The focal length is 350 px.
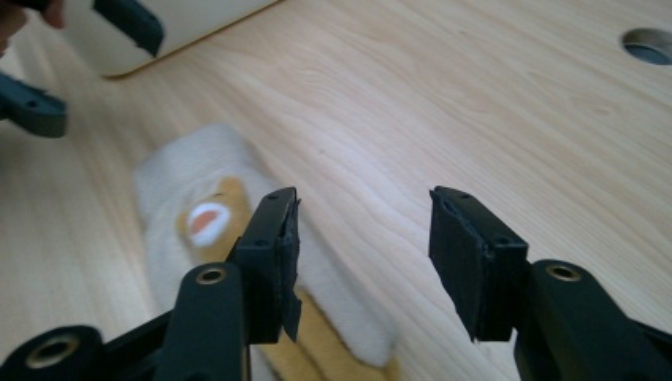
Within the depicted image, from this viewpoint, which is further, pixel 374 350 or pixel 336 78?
pixel 336 78

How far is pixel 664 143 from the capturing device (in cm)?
24.1

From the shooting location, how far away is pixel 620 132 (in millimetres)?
249

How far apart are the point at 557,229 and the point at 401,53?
19.4 centimetres

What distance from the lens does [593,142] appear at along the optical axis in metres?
0.246

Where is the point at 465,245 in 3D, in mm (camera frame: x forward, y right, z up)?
(80, 30, -13)

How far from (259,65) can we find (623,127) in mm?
298

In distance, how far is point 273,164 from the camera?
25.7 centimetres

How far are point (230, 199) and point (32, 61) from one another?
33.2cm

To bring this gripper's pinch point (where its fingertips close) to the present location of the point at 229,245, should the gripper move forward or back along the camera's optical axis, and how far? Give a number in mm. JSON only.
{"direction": "forward", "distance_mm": 55}

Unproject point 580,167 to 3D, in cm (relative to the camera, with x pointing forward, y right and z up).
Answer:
(23.6, 16.9, 1.6)

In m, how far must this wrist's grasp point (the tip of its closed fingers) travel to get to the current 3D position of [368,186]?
0.129

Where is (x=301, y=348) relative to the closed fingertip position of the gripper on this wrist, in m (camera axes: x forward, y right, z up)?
(0.051, -0.025, -0.068)

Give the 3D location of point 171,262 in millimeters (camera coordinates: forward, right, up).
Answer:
(181, -86, -38)

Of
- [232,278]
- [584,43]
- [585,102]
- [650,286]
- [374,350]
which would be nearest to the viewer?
[232,278]

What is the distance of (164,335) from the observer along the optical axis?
0.065m

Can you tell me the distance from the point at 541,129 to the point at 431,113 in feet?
0.264

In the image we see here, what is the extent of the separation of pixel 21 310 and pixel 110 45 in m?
0.214

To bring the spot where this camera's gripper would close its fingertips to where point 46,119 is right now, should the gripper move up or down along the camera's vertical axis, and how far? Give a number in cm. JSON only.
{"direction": "up", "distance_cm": 4.2}

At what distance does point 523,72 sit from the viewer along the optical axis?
0.287 meters

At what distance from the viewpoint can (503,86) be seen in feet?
0.921

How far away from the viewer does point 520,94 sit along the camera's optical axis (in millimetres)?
275

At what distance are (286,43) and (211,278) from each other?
12.08 inches

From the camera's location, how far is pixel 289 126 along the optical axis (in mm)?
275

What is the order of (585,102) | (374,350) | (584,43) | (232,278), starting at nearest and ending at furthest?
(232,278) < (374,350) < (585,102) < (584,43)

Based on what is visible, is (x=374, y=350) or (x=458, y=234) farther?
(x=374, y=350)

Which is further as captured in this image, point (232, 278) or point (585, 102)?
point (585, 102)
